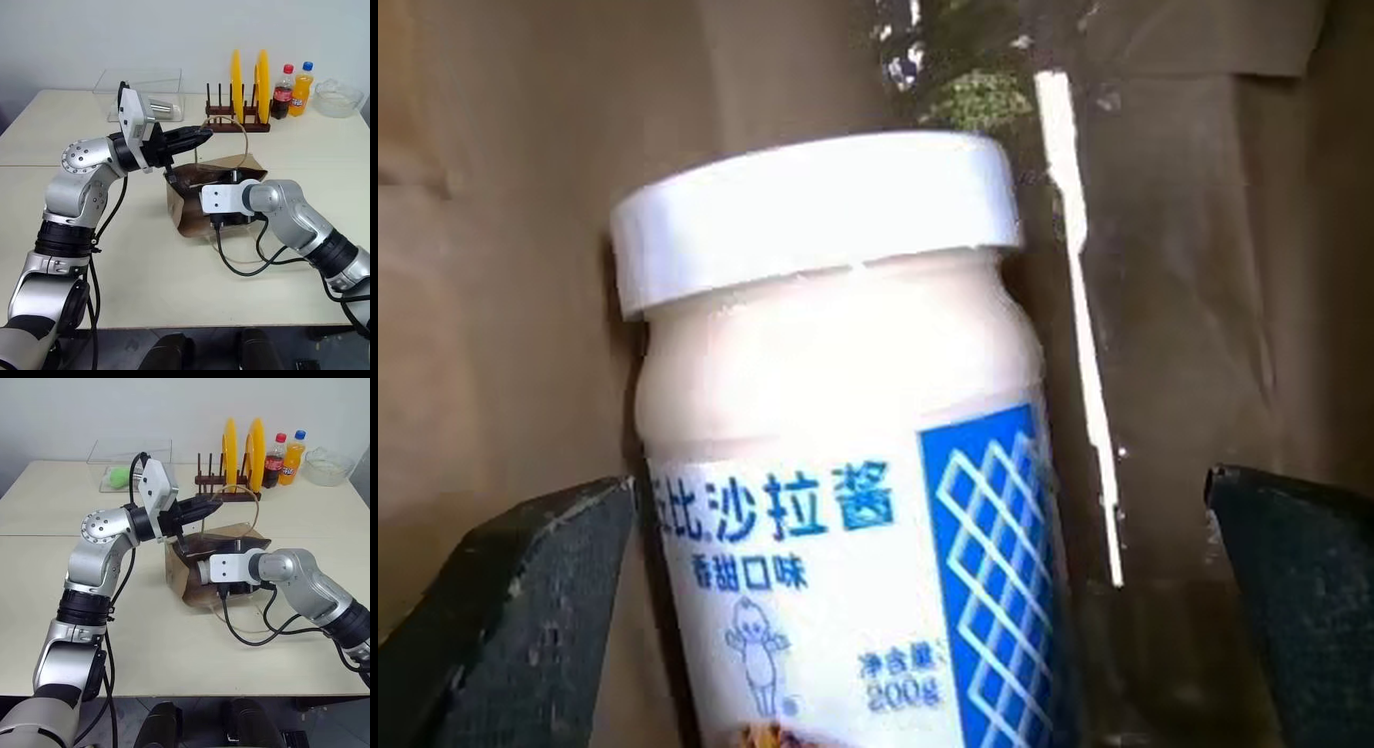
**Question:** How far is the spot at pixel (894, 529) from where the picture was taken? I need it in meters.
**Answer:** It's about 0.099 m away.

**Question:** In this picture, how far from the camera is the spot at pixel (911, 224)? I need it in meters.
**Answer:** 0.105 m from the camera.

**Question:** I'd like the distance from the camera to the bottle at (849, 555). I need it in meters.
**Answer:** Close to 0.099 m.

